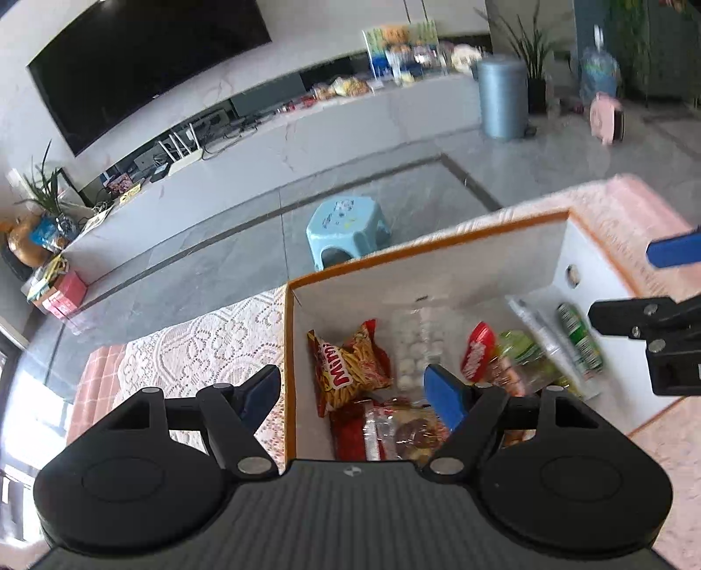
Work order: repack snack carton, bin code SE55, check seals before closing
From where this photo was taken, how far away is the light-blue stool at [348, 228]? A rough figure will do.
~922 millimeters
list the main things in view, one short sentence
There's an open box of packaged items on a lacy cloth, black gripper parts, a light blue stool, a wall-mounted screen, a grey bin and some potted plants.
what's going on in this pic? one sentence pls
A gripper's camera looks over an open white box of snack packets on a cloth-covered surface, with a tiled room and a wall-mounted screen behind it.
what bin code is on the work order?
The bin code is SE55.
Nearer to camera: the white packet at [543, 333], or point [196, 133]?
The white packet at [543, 333]
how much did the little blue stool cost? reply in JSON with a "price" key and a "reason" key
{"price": null, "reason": "can't tell the price from a photo"}
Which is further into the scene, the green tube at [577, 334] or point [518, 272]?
Point [518, 272]
